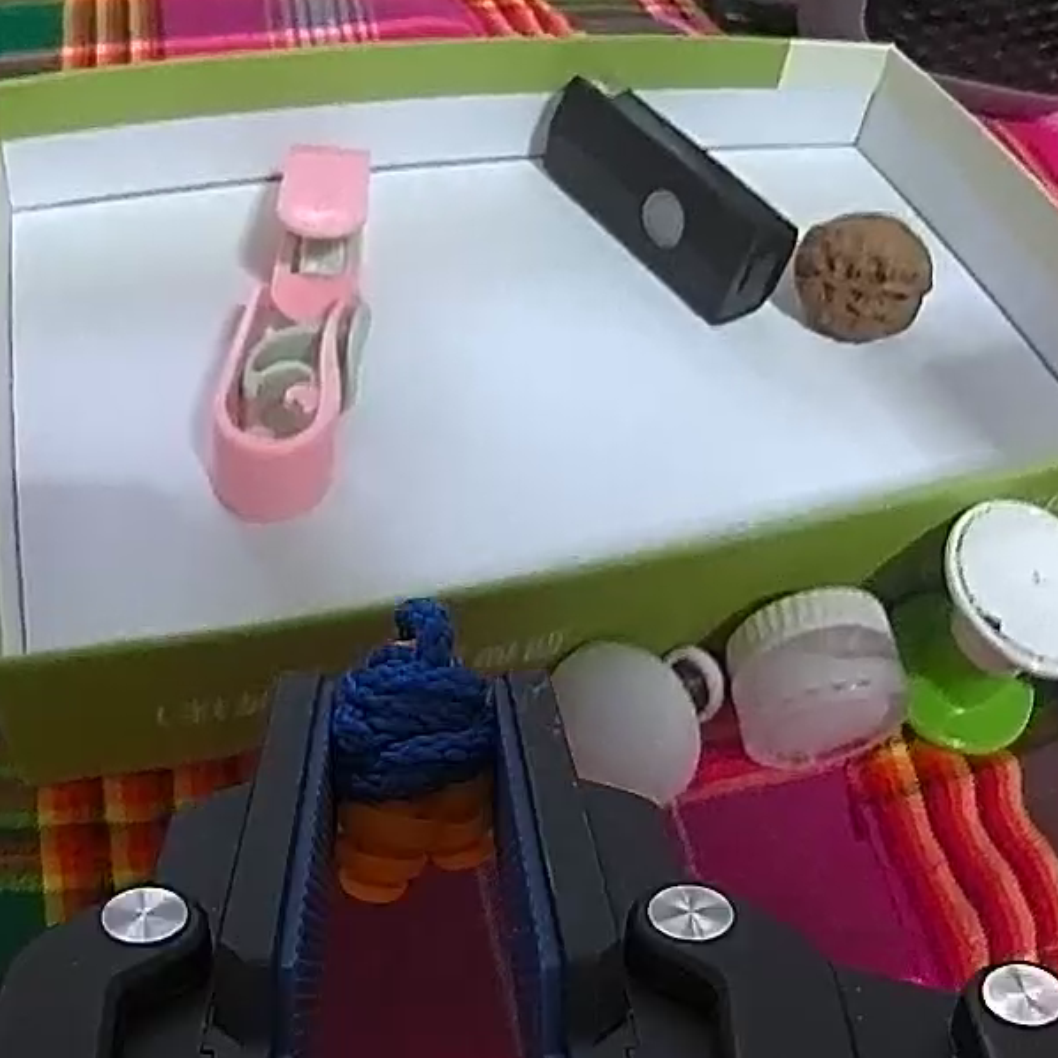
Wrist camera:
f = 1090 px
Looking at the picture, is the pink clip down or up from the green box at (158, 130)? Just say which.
down
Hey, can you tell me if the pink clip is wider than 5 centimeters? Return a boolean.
false
